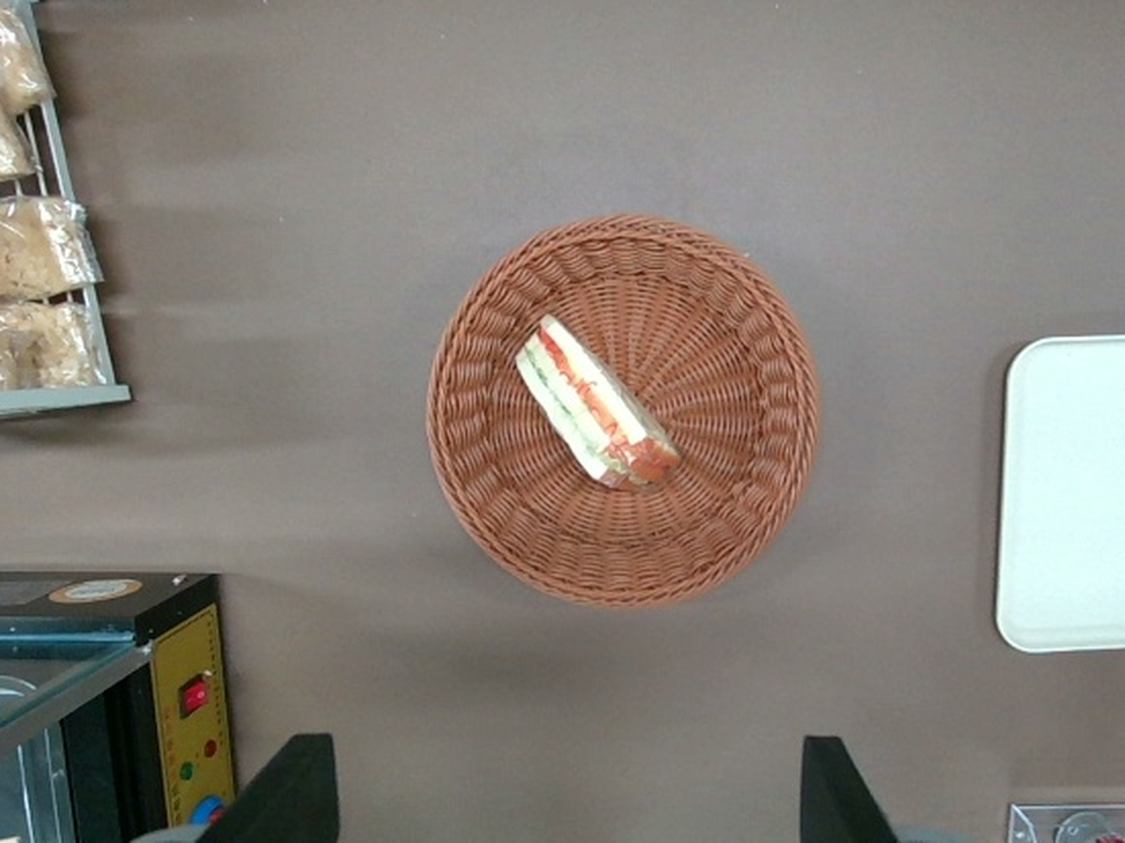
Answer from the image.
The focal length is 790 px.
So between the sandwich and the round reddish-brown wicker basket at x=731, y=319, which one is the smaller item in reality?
sandwich
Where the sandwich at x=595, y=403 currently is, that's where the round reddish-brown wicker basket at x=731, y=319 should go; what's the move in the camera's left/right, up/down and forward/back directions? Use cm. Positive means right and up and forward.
(-10, -7, -7)
